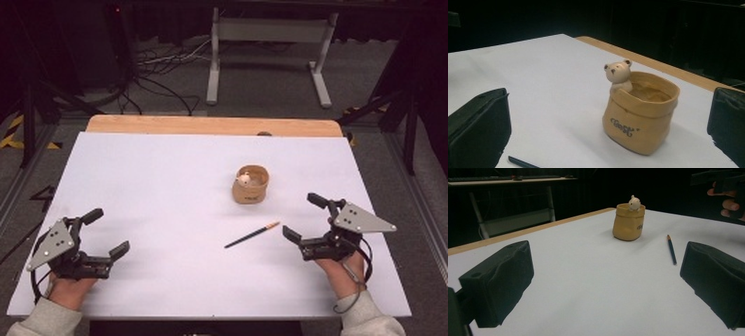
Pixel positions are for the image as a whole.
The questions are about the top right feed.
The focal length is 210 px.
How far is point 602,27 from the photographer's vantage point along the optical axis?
1562 millimetres

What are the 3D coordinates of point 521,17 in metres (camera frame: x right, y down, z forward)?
(-0.432, -0.382, 1.156)

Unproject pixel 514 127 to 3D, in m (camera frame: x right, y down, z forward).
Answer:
(-0.113, 0.061, 0.281)

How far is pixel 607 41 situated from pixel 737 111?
1600mm

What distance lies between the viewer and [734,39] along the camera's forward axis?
175.8 centimetres

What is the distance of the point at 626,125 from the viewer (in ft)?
0.780

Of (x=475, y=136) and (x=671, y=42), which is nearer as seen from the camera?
(x=475, y=136)

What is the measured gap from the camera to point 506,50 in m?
0.544

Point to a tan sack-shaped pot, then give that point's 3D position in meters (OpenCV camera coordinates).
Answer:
[640,112], at (0.046, 0.031, 0.220)

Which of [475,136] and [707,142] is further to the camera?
[707,142]

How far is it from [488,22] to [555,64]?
76.9cm

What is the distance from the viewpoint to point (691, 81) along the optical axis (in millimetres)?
476

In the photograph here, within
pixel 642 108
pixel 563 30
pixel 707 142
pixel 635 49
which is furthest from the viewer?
pixel 635 49

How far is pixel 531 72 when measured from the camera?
435 millimetres

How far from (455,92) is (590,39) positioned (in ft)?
1.589

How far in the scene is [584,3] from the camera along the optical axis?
1.472 metres

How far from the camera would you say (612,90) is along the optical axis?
0.241 m

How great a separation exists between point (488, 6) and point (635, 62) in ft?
2.867
